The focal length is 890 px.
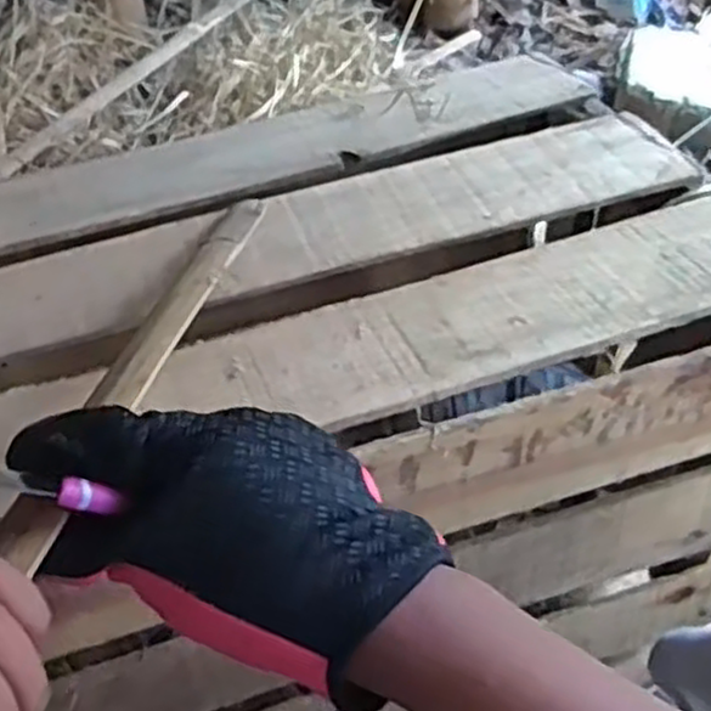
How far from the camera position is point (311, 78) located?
3.808 ft

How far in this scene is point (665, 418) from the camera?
535 millimetres

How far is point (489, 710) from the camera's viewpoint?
0.277m

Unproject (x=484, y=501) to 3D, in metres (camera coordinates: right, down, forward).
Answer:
(0.074, 0.085, 0.534)

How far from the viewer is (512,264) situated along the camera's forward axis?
56.4cm

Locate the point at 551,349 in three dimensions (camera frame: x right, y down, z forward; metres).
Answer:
(0.106, -0.004, 0.504)

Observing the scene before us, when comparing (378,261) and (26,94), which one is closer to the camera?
(378,261)

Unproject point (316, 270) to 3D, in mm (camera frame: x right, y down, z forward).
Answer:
(-26, -55, 567)

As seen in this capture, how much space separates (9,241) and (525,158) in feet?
1.225

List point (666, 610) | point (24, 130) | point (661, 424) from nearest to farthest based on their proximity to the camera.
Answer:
point (661, 424), point (666, 610), point (24, 130)

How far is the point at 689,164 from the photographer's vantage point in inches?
24.84

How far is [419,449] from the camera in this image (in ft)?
1.570

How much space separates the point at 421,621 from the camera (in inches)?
11.38

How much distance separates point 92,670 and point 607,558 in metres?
0.349

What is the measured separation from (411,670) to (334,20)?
1.165 meters

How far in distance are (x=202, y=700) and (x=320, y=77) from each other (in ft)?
2.777

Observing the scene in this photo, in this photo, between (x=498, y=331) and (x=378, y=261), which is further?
(x=378, y=261)

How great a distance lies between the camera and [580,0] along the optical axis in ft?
4.966

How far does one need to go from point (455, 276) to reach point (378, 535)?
28.2 centimetres

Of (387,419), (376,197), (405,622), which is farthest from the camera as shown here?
(376,197)

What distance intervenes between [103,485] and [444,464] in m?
0.239

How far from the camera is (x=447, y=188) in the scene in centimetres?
61.9

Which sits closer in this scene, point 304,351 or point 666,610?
point 304,351
